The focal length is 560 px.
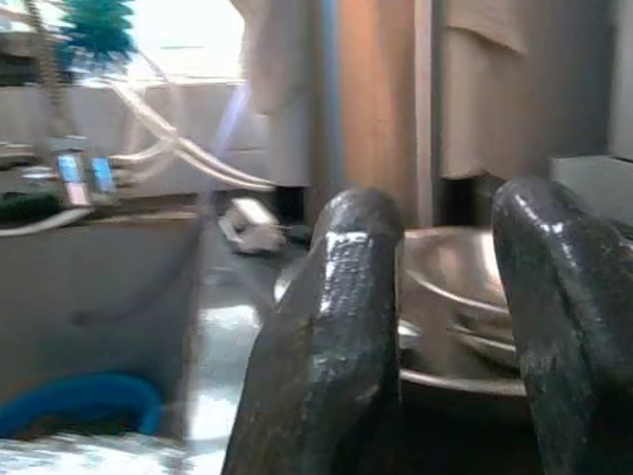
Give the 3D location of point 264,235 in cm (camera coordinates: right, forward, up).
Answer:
(-4.0, 42.8, 0.3)

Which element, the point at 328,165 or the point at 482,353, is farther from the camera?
the point at 328,165

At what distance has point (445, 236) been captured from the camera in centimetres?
31.5

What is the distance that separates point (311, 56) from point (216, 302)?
0.190 metres

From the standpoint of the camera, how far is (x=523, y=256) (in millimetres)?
83

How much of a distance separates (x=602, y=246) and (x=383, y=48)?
1.127 ft

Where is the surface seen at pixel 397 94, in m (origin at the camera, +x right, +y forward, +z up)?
(0.059, 0.390, 0.105)

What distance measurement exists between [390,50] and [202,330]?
230 mm

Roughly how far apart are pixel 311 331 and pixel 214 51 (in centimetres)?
64.7

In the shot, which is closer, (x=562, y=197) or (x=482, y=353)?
(x=562, y=197)

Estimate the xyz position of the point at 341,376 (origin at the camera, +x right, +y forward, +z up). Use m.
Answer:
(0.003, 0.057, -0.014)

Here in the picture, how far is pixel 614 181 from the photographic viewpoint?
0.528m

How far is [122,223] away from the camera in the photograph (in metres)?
0.578

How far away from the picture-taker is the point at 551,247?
0.236 ft

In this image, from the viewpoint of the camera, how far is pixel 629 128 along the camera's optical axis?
50.9 cm

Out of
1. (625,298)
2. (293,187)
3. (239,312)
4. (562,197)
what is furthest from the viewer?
(293,187)

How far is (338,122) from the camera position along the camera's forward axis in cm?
39.8

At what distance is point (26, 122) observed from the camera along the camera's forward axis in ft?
1.874

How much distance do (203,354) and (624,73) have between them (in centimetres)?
47.7

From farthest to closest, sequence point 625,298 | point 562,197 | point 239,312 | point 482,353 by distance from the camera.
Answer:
point 239,312, point 482,353, point 562,197, point 625,298

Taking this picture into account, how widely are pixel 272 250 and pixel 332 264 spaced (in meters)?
0.361

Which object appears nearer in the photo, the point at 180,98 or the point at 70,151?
the point at 70,151

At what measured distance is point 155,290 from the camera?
60.2cm
